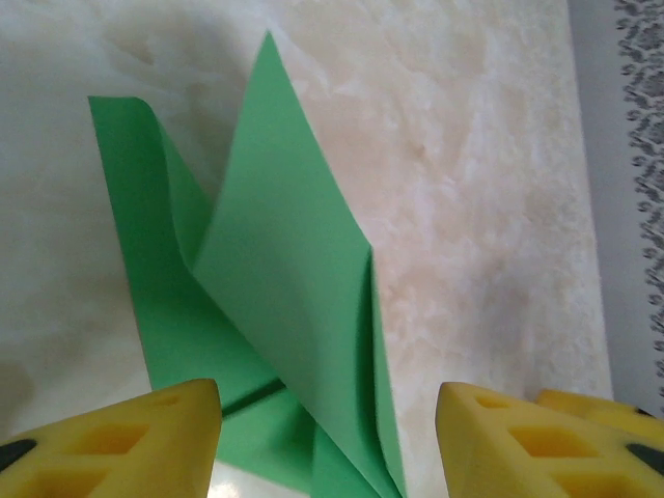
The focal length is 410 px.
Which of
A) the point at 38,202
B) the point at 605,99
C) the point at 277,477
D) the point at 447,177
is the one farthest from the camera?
the point at 605,99

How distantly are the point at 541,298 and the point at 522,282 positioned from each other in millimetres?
41

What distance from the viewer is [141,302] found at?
4.57 inches

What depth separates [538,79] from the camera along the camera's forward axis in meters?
0.39

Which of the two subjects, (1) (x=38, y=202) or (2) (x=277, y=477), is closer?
(1) (x=38, y=202)

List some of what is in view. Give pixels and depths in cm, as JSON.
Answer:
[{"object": "patterned wall", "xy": [645, 156], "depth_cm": 51.1}]

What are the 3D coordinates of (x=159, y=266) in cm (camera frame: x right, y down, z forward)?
(-4.9, 0.4, 12.0)

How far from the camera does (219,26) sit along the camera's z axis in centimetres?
14.3

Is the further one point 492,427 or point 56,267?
point 56,267

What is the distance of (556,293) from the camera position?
0.38 m

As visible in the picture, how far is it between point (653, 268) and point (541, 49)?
31.5 centimetres

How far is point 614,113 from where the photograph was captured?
0.53 meters

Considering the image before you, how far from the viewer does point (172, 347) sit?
12.1 cm

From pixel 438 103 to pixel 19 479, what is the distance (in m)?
0.25

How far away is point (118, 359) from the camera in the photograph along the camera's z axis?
0.11 m

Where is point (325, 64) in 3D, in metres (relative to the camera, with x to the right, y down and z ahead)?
(0.000, -0.083, 0.180)

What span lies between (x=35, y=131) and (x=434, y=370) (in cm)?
20.1

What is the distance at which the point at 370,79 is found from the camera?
0.20 m
